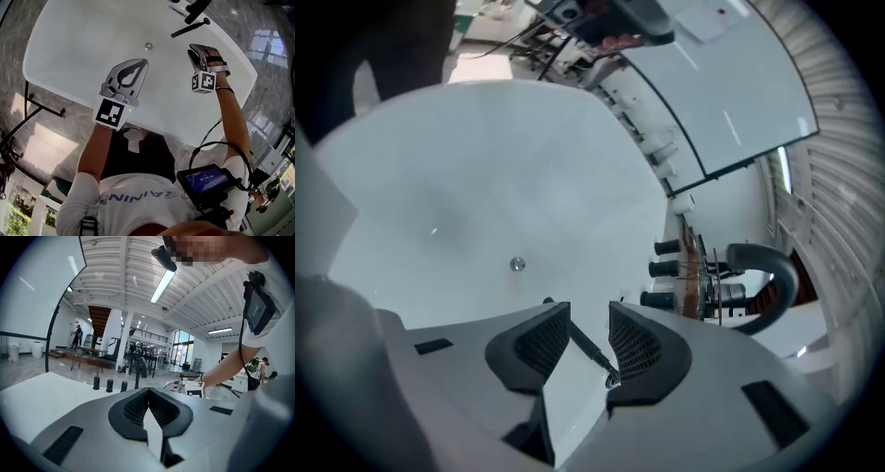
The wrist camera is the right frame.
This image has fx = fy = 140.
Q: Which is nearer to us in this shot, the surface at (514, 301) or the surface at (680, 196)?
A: The surface at (514, 301).
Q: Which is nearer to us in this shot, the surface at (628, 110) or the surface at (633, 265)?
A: The surface at (633, 265).
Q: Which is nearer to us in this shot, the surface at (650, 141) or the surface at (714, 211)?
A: The surface at (650, 141).
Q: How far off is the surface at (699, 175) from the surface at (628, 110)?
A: Approx. 8.6 ft.
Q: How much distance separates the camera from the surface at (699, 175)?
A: Approx. 10.2 ft.
